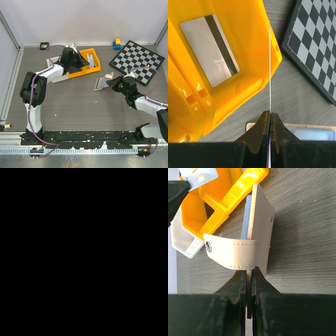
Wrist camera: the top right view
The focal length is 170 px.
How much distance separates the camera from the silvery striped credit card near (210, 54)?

0.220 m

